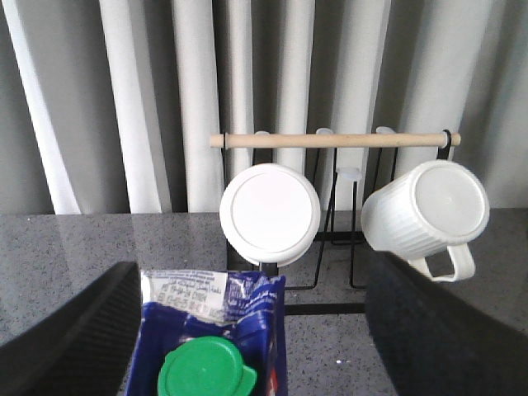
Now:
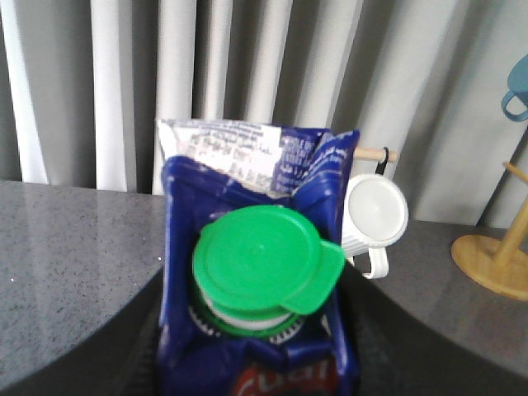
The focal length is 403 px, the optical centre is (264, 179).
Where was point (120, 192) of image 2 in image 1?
[155, 214]
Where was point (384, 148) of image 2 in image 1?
[444, 131]
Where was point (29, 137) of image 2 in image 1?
[56, 166]
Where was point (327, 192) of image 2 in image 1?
moved
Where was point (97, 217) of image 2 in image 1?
[134, 243]
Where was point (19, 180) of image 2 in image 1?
[51, 213]
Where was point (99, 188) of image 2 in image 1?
[133, 212]
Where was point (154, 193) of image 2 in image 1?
[191, 211]
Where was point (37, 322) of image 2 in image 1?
hidden
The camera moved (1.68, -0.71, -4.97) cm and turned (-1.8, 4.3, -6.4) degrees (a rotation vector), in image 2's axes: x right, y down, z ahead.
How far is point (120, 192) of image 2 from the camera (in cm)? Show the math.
Same point in image 1: (155, 214)
Lens distortion: small
Without the rotation = (155, 214) rotated by (1.8, -4.3, 6.4) degrees = (119, 188)
Parallax in y = 188 - 192 = -4 px, too small to triangulate
Estimated depth ≈ 62.0 cm
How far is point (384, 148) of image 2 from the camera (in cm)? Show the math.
Same point in image 1: (444, 131)
Lens distortion: small
Without the rotation = (444, 131) rotated by (1.8, -4.3, 6.4) degrees = (414, 138)
Parallax in x = 414 - 384 = 30 px
Pixels from centre = 414 - 264 = 150 px
Depth = (focal length × move right - pixels from centre × move ahead) / parallax = (403 × 1.68 - 150 × (-4.97)) / 30 = (677.04 - (-745.5)) / 30 = 1422.54 / 30 = 47.4 cm
